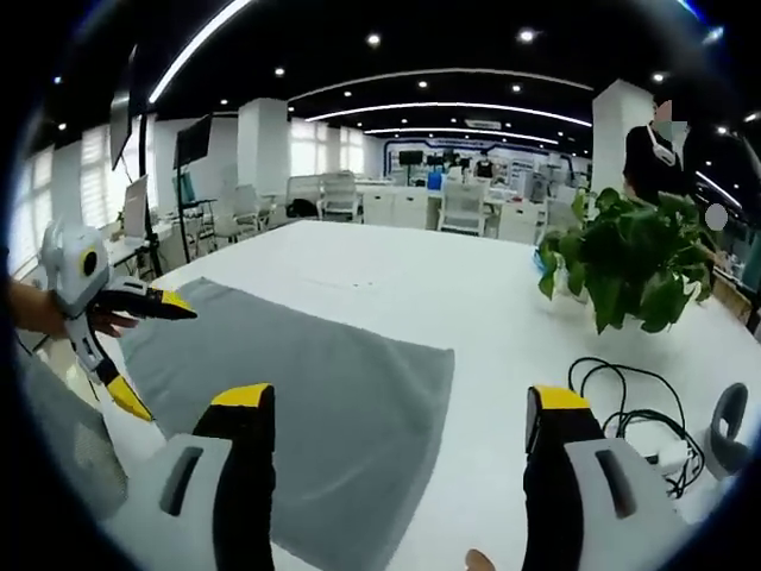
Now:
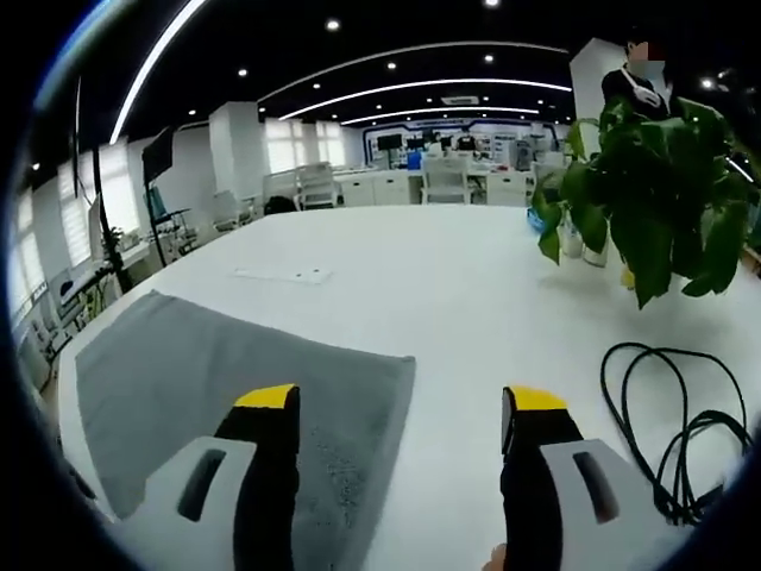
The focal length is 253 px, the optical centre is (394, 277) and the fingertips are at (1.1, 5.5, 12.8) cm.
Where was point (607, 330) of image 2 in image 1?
[578, 348]
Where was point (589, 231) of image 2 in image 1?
[574, 279]
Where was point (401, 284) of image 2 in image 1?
[437, 302]
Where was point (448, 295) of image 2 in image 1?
[471, 313]
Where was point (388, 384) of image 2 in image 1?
[437, 367]
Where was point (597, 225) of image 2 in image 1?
[580, 276]
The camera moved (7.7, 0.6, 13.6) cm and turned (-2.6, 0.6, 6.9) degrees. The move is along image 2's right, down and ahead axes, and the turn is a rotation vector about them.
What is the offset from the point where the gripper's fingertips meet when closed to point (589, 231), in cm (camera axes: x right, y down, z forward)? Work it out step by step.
In image 1: (574, 279)
Lens distortion: too large to triangulate
Depth ≈ 22.4 cm
Right of the camera ≈ 22.6 cm
Down from the camera ≈ -5.4 cm
From the fingertips = (right, down, depth) - fingertips = (22.6, -5.4, 22.4) - (1.1, 5.5, 12.8) = (21.5, -10.9, 9.6) cm
Between the fingers? no
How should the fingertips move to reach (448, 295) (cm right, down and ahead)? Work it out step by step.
In image 1: (471, 313)
Lens distortion: too large to triangulate
Depth ≈ 34.0 cm
Right of the camera ≈ 7.5 cm
Down from the camera ≈ 2.5 cm
From the fingertips = (right, down, depth) - fingertips = (7.5, 2.5, 34.0) - (1.1, 5.5, 12.8) = (6.4, -3.0, 21.2) cm
Between the fingers? no
